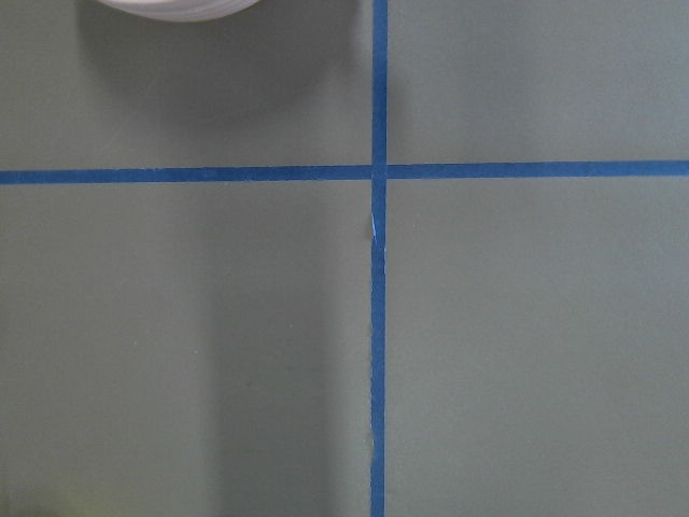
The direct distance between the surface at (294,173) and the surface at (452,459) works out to 227 mm.
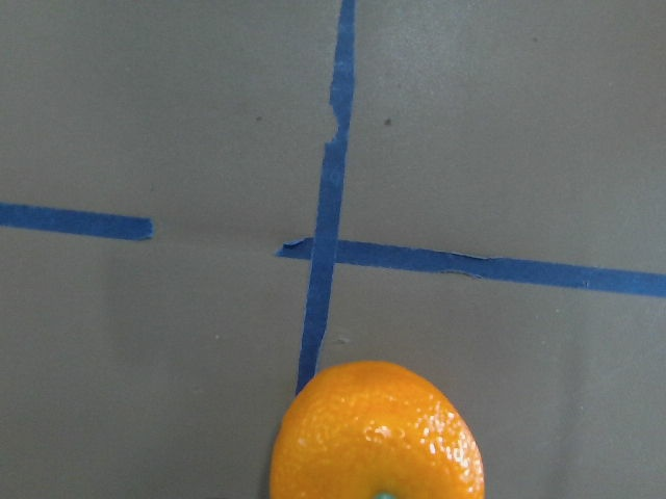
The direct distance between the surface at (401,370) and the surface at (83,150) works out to 158 mm.
